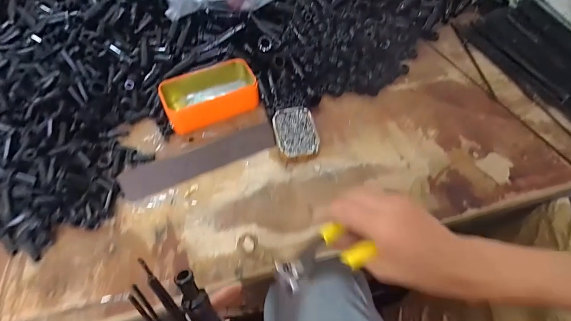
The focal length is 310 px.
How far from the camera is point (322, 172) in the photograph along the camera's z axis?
0.436 m

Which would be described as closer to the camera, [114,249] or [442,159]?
[114,249]

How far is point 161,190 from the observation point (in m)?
0.422

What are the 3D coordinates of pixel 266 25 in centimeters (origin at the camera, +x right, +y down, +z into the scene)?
(-3.4, -23.7, 53.5)

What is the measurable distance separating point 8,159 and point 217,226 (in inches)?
11.66

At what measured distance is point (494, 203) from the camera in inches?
15.71

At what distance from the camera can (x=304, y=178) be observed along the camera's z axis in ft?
1.415

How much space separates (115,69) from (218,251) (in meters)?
0.351

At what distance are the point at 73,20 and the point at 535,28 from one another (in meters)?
0.813

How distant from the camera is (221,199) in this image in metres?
0.413

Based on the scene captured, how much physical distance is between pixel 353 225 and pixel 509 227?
410 mm

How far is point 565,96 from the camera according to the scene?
47.2cm

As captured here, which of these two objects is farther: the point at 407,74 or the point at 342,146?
the point at 407,74

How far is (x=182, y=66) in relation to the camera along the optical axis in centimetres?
54.5

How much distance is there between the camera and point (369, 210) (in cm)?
27.3

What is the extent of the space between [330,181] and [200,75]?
264 millimetres

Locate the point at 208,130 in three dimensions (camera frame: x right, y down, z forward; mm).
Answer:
(-121, -47, 478)

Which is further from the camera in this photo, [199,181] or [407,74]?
[407,74]

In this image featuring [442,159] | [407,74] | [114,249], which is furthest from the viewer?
[407,74]

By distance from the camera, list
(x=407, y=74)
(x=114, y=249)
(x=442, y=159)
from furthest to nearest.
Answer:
(x=407, y=74) → (x=442, y=159) → (x=114, y=249)

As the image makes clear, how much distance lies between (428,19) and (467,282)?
1.688 feet

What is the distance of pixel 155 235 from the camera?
386 mm

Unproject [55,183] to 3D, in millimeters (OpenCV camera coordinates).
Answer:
(-300, 30, 400)
